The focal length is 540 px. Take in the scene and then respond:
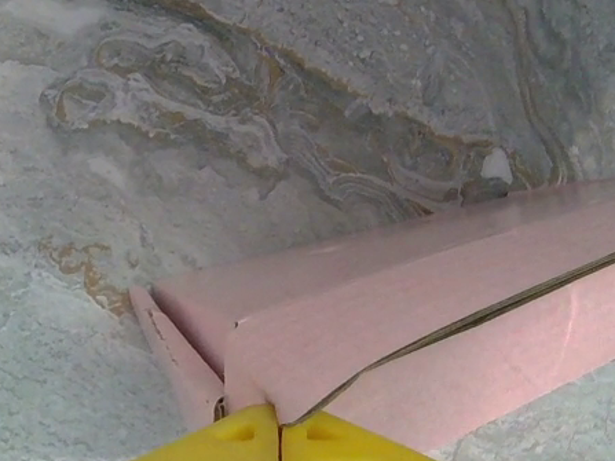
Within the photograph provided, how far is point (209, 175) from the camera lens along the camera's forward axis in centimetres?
23.4

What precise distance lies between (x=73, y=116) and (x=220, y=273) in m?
0.086

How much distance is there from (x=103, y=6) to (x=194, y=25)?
0.038 metres

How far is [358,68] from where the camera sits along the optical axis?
0.858ft

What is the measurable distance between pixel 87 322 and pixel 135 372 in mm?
30

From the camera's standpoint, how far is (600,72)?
0.326 meters

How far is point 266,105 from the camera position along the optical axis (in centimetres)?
24.3

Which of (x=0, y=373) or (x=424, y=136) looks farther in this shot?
(x=424, y=136)

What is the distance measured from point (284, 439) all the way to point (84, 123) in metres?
0.177

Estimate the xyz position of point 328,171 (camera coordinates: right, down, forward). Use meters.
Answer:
(0.009, -0.028, 0.257)

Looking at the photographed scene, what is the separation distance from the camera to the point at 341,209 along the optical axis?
261mm

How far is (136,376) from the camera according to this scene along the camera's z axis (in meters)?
0.224

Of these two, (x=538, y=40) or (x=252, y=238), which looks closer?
(x=252, y=238)

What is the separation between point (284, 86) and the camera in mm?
246

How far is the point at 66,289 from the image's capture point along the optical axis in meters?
0.212

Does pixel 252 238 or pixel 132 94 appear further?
pixel 252 238

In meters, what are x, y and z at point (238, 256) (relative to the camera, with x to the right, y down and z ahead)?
(-0.031, 0.012, 0.241)
